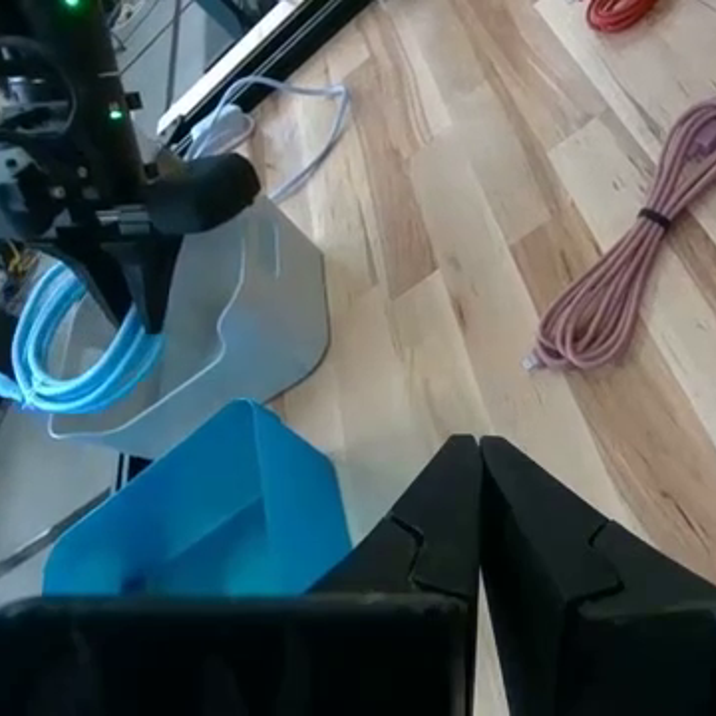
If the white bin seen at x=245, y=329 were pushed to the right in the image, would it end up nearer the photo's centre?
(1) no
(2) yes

(2)

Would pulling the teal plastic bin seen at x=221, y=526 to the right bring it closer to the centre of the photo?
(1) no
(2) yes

(2)

